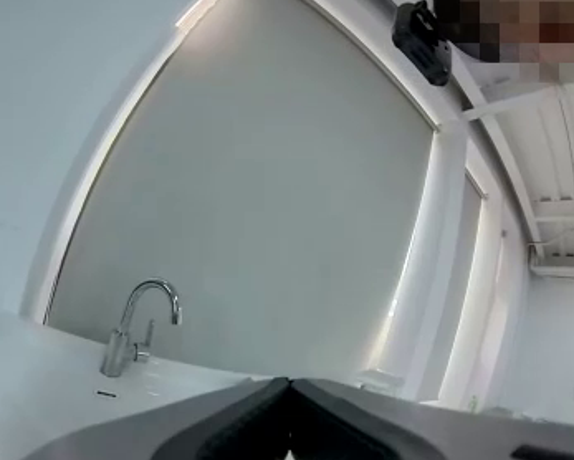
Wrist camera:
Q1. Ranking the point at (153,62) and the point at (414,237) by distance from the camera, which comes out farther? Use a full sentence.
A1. Between the point at (153,62) and the point at (414,237), the one lying at greater depth is the point at (414,237).

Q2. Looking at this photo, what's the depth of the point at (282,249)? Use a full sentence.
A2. Along the camera's viewing axis, the point at (282,249) is 38.6 in out.

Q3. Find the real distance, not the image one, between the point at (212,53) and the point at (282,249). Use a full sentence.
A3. As the crow flies, the point at (212,53) to the point at (282,249) is 32.7 in.

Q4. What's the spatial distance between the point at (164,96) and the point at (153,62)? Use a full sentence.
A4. The 3D distance between the point at (164,96) and the point at (153,62) comes to 4.9 in.

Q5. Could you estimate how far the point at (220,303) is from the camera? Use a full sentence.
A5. The range from the camera to the point at (220,303) is 33.0 in.

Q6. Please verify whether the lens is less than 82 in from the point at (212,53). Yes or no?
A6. Yes

